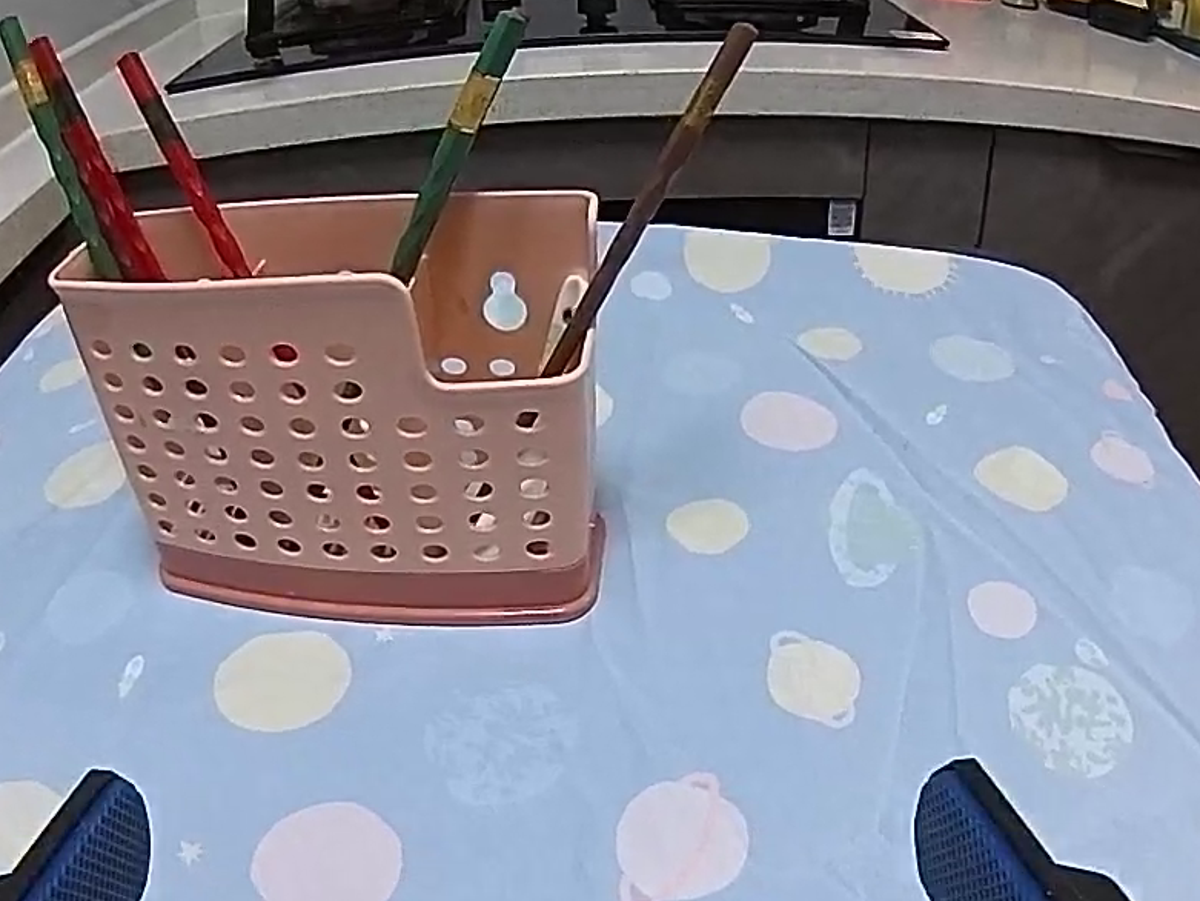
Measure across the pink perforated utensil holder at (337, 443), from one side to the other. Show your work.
True size ≈ 15.8 cm
Edge pixels: (323, 199), (329, 617)
Apparent size = √((329 - 323)² + (617 - 199)²) = 418 px
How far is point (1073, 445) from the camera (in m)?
0.412
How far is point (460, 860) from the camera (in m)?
0.280
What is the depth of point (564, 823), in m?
0.289
